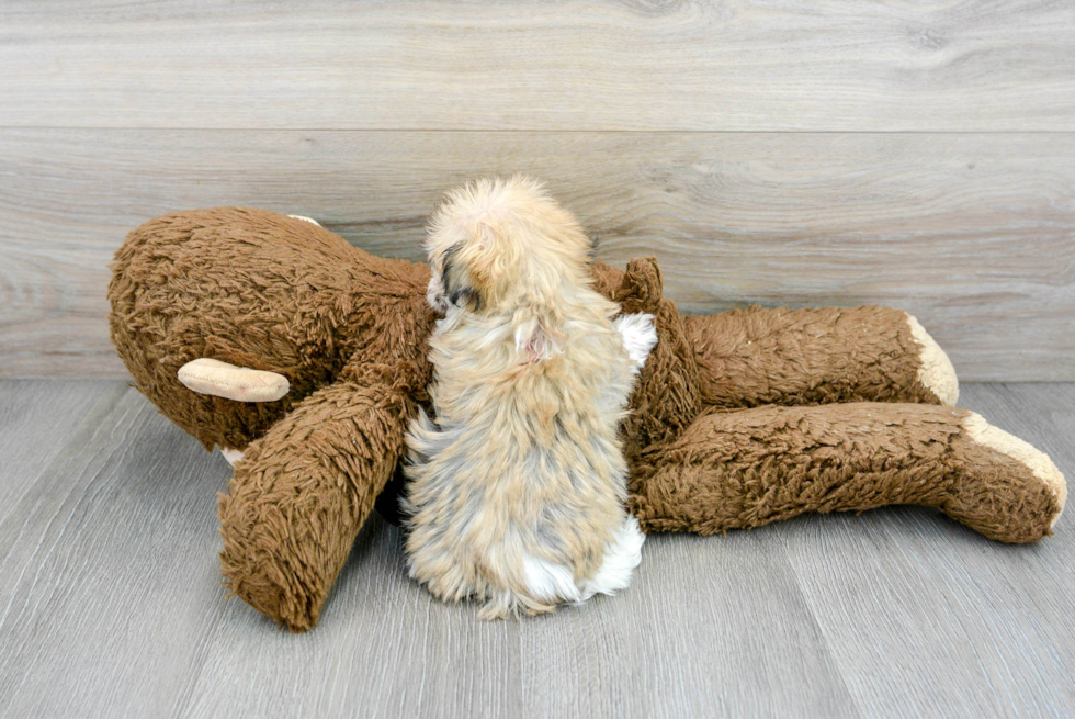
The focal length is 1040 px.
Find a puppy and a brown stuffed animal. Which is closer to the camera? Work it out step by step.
Puppy: pixel (522, 411), depth ~ 55.1 cm
Brown stuffed animal: pixel (688, 425), depth ~ 64.1 cm
Comparison: 55.1 < 64.1
Answer: puppy
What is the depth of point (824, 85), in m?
0.682
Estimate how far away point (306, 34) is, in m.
0.660
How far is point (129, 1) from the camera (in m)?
0.656
